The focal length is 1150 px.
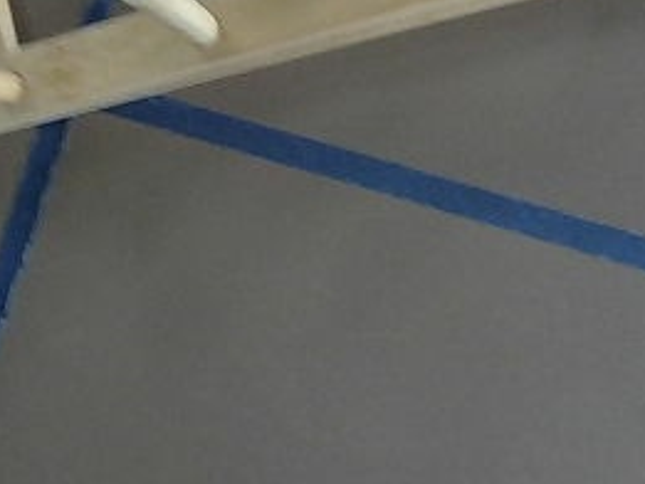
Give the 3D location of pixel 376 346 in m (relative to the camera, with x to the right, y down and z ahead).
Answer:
(0.016, 0.031, 0.351)

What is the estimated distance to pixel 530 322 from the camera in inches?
13.84

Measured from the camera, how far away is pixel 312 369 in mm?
351

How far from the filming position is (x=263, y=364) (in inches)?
13.83

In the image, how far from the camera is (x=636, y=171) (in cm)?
34.9

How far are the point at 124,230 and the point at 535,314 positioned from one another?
126 millimetres

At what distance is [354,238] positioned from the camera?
34.9cm

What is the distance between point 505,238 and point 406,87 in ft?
0.178

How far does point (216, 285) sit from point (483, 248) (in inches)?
3.20

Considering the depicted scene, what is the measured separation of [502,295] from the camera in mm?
351

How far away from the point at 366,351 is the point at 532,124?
85 millimetres

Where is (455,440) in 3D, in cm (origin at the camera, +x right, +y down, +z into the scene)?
(4.0, 5.9, 35.3)

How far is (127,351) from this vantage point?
35.0cm

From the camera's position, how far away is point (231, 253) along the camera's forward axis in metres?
0.350

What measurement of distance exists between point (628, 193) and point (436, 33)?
0.247 feet

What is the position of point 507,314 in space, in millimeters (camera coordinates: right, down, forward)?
(55, 22, 351)

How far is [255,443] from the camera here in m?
0.352

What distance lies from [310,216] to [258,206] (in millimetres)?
16
